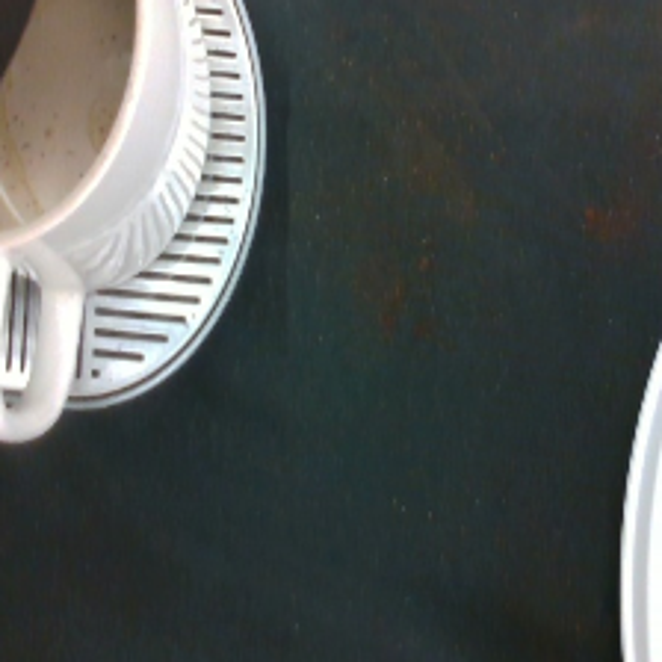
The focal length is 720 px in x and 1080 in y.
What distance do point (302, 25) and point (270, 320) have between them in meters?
0.090

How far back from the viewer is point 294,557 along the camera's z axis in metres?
0.319

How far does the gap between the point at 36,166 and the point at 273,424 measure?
0.119 meters

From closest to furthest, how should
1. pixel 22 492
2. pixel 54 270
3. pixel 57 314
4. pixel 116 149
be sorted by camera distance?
pixel 116 149, pixel 54 270, pixel 57 314, pixel 22 492

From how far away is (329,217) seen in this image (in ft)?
1.065

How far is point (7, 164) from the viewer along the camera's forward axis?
0.951 feet

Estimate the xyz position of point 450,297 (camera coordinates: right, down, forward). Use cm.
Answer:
(4.9, -1.0, 32.4)

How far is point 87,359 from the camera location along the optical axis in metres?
0.297

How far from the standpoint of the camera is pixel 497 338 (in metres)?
0.324

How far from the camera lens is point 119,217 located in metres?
0.238

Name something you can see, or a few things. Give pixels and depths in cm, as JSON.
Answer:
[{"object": "slotted drip plate", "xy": [187, 282], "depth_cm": 29.9}, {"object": "mug", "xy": [72, 134], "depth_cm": 29.4}]

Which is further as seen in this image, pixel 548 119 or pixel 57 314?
pixel 548 119

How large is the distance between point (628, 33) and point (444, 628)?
0.195 meters

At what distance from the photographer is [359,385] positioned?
0.322 m

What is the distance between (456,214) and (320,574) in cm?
12.3

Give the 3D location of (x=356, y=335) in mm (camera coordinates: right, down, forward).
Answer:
(6, 1, 323)

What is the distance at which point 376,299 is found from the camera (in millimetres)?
324

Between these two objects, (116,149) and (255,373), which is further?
(255,373)
